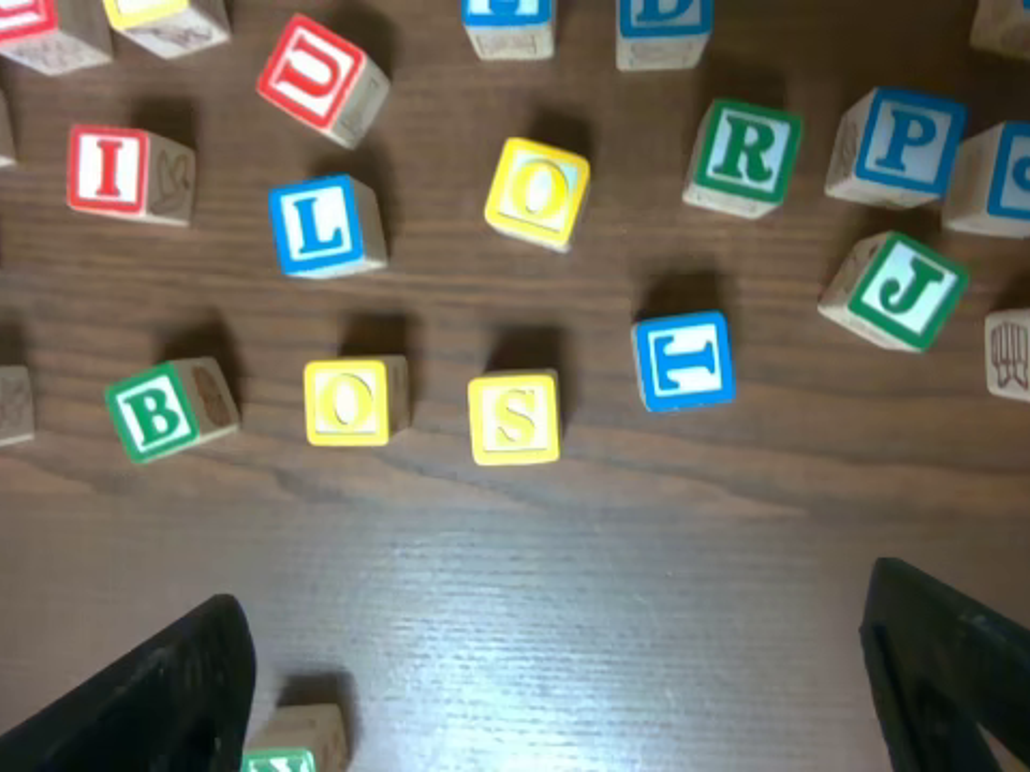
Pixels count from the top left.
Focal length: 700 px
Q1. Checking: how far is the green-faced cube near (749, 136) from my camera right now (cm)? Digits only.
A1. 22.7

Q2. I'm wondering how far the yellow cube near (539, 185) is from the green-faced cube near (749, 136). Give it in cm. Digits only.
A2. 7.1

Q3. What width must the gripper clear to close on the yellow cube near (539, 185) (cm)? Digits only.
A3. 3.0

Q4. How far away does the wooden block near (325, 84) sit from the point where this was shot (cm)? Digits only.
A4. 23.7

